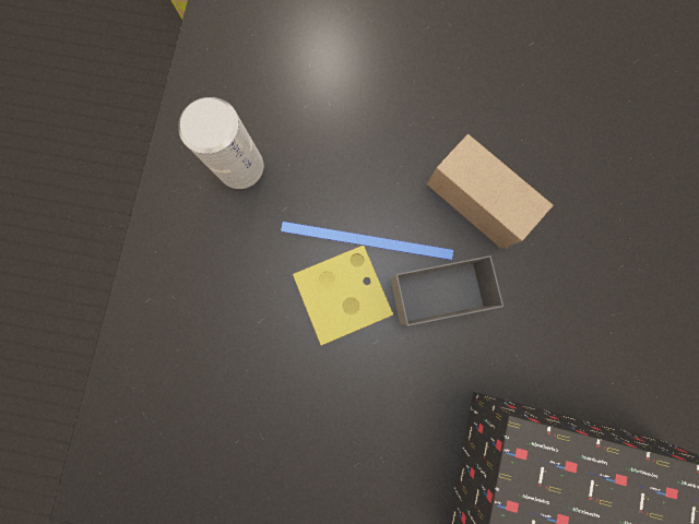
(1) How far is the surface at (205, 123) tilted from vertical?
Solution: 90 deg.
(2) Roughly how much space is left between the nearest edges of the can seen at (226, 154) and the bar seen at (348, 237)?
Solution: 0.07 m.
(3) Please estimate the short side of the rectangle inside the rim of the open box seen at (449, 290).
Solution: 0.06 m.
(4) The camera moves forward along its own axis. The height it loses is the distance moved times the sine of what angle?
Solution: 82 deg.
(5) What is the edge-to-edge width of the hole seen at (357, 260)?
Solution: 0.02 m.
